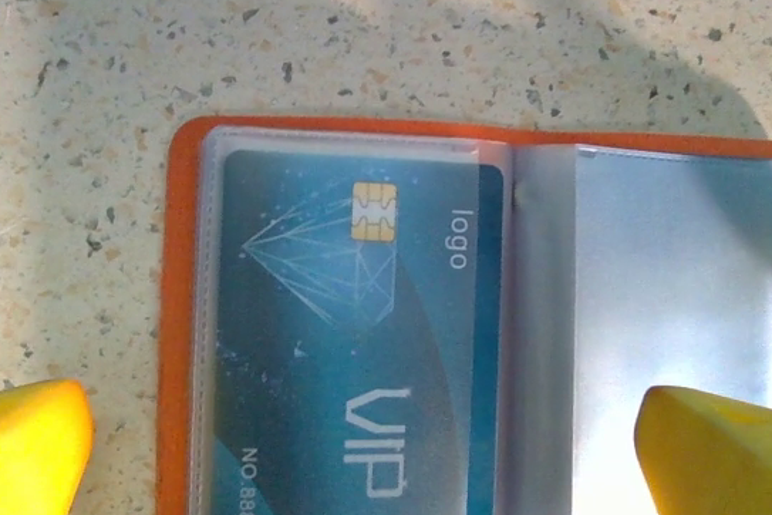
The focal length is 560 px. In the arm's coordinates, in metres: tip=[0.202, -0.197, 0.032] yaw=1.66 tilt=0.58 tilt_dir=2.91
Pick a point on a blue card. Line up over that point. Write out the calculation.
Blue card: pixel (354, 340)
Going straight down, the gripper lands at: (349, 397)
Error right in the image: about 0.001 m
Error up in the image: about 0.011 m
Image right, in the arm's axes = (cos(yaw), sin(yaw)) = (cos(1.66), sin(1.66)) = (-0.089, 0.996)
Image up, in the arm's axes = (-sin(yaw), cos(yaw)) = (-0.996, -0.089)
Move = error right * image right + error up * image up = 0.001 * (-0.089, 0.996) + 0.011 * (-0.996, -0.089) = (-0.011, 0.000) m
New position = tip + move = (0.202, -0.197) + (-0.011, 0.000) = (0.191, -0.197) m
Length of the move = sqrt((-0.011)^2 + 0.000^2) = 0.011 m
Lined up before moving (within 0.02 m)? 0.011 < 0.02, so yes
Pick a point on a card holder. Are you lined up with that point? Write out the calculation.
Card holder: pixel (169, 340)
Going straight down, the gripper lands at: (349, 397)
Error right in the image: about -0.034 m
Error up in the image: about 0.010 m
Image right, in the arm's axes = (cos(yaw), sin(yaw)) = (cos(1.66), sin(1.66)) = (-0.089, 0.996)
Image up, in the arm's axes = (-sin(yaw), cos(yaw)) = (-0.996, -0.089)
Move = error right * image right + error up * image up = -0.034 * (-0.089, 0.996) + 0.010 * (-0.996, -0.089) = (-0.007, -0.035) m
New position = tip + move = (0.202, -0.197) + (-0.007, -0.035) = (0.195, -0.232) m
Length of the move = sqrt((-0.007)^2 + (-0.035)^2) = 0.036 m
Lined up (within 0.02 m)? 0.036 >= 0.02, so no
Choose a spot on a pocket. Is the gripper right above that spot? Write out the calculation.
Pocket: pixel (674, 283)
Going straight down, the gripper lands at: (349, 397)
Error right in the image: about 0.069 m
Error up in the image: about 0.021 m
Image right, in the arm's axes = (cos(yaw), sin(yaw)) = (cos(1.66), sin(1.66)) = (-0.089, 0.996)
Image up, in the arm's axes = (-sin(yaw), cos(yaw)) = (-0.996, -0.089)
Move = error right * image right + error up * image up = 0.069 * (-0.089, 0.996) + 0.021 * (-0.996, -0.089) = (-0.027, 0.067) m
New position = tip + move = (0.202, -0.197) + (-0.027, 0.067) = (0.175, -0.130) m
Length of the move = sqrt((-0.027)^2 + 0.067^2) = 0.072 m
Lined up (within 0.02 m)? 0.072 >= 0.02, so no
